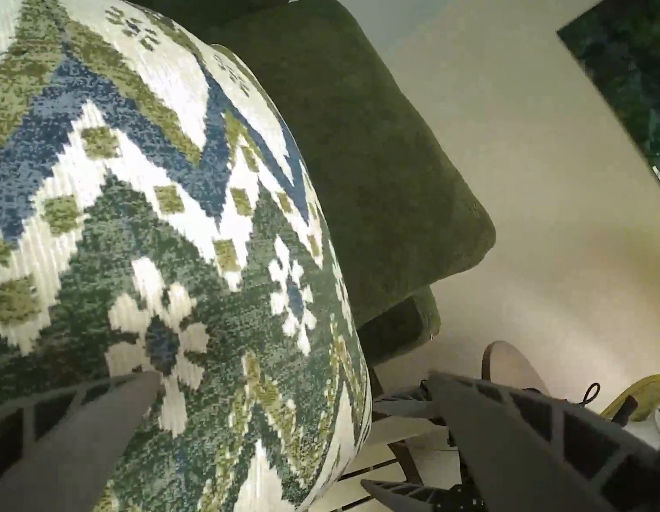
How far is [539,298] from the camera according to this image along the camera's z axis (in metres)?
1.361

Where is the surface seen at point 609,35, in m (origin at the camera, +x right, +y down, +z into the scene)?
(0.892, -0.694, 1.229)

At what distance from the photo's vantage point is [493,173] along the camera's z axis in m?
1.446

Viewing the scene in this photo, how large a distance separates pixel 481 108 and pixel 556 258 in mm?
569

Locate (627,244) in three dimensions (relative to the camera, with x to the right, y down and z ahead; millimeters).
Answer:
(893, -35, 1220)

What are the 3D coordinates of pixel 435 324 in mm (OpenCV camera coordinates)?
(165, 105, 651)

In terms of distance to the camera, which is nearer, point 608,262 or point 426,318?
point 426,318

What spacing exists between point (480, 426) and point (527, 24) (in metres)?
1.647

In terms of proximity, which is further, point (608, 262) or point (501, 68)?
point (501, 68)

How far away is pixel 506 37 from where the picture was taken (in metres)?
1.409

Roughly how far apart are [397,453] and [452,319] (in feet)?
1.632

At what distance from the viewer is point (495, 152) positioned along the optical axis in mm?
1444

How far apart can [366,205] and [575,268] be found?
1089 mm

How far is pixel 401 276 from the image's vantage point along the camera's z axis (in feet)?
1.669

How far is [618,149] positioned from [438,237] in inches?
42.32

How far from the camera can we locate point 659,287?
1168mm

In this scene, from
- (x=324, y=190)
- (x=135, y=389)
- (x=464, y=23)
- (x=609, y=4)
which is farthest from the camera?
(x=464, y=23)

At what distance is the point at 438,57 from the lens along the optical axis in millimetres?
1542

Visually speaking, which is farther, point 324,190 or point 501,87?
point 501,87

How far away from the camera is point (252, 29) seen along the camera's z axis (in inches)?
22.81

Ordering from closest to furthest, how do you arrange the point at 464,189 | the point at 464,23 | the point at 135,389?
the point at 135,389 < the point at 464,189 < the point at 464,23

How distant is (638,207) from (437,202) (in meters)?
1.047

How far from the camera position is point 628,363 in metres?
1.211
